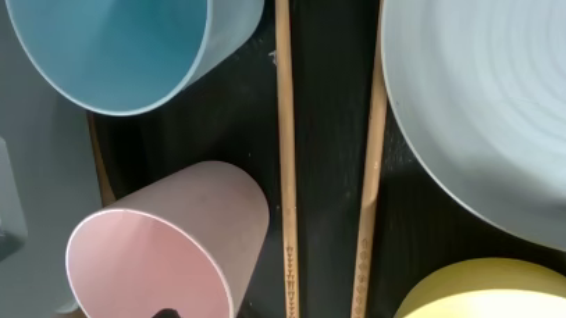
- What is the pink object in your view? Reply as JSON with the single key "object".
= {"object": "cup"}
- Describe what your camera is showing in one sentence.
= A pair of wooden chopsticks lies on a dark surface among a blue cup, a pink cup, a pale plate and part of a rounded yellow item.
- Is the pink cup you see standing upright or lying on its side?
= The pink cup is lying on its side.
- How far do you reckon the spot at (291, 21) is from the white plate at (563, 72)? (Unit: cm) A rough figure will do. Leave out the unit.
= 12
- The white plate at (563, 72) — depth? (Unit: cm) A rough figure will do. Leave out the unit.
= 19
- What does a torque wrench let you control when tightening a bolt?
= How much torque is applied
